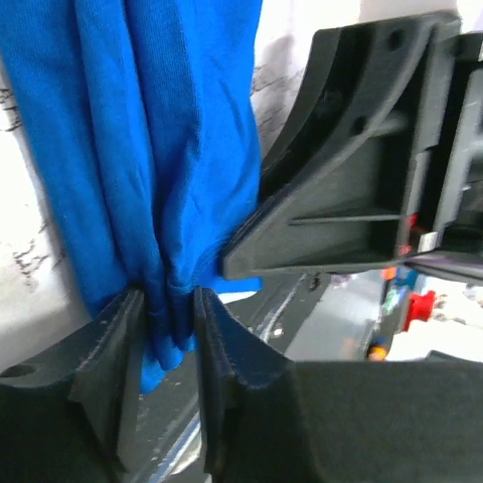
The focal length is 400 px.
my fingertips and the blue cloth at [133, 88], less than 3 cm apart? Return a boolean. false
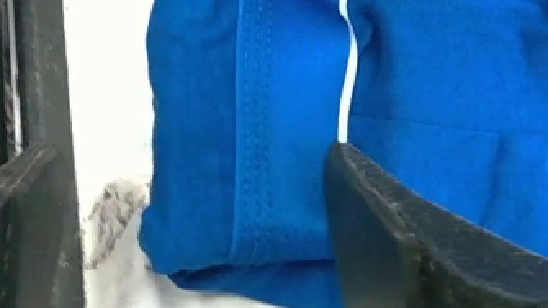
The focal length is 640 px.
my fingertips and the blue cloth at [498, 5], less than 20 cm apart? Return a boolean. true
